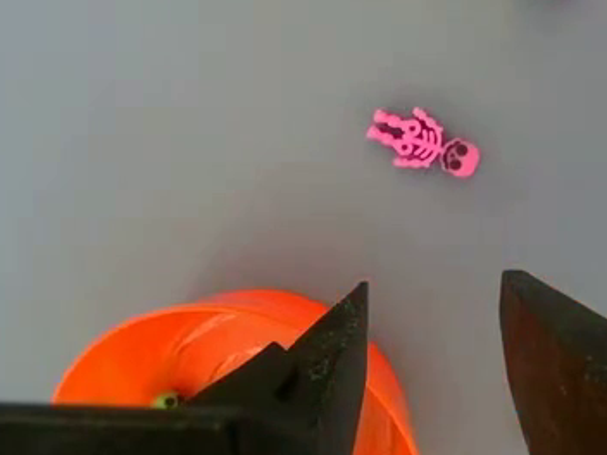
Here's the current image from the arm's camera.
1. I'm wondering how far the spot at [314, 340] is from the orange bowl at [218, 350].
13.7 cm
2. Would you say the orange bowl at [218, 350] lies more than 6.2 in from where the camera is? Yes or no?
yes
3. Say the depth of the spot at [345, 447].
8.2 cm
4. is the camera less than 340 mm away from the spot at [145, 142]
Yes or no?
yes
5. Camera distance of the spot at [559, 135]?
16.6 cm
